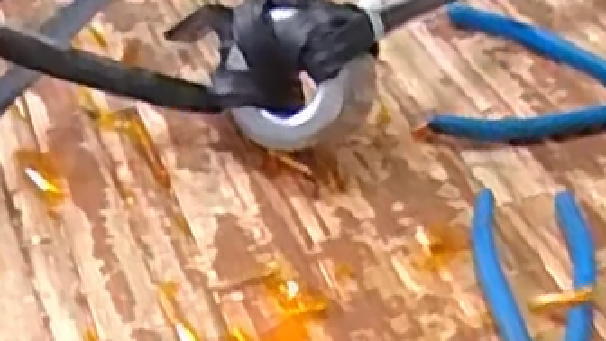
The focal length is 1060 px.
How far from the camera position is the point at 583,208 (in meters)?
0.478

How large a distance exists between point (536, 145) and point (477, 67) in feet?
0.229

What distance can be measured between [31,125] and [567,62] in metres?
0.277

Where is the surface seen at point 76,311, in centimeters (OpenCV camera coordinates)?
(-8.9, 5.5, 41.5)

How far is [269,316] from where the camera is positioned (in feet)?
1.366

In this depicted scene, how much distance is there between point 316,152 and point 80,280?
13.1 cm

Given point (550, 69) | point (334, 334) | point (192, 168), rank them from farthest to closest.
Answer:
point (550, 69)
point (192, 168)
point (334, 334)

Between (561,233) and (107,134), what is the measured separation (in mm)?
212

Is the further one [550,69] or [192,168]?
[550,69]

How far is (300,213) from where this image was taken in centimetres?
46.8

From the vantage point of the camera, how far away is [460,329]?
41.9cm

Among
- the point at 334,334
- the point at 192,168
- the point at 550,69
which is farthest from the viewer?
the point at 550,69

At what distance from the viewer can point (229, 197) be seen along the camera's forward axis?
1.546 ft

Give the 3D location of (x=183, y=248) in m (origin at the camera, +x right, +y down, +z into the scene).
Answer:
(-0.050, 0.033, 0.445)

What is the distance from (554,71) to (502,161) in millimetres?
83

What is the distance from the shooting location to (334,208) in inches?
18.51

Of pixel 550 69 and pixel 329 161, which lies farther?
pixel 550 69

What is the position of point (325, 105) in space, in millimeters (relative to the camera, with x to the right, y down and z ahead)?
(10, -28, 465)

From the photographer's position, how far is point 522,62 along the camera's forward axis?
1.867 ft

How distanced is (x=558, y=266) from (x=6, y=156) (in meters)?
0.248

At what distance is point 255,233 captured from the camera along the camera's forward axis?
0.454 meters

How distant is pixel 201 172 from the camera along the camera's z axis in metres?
0.482
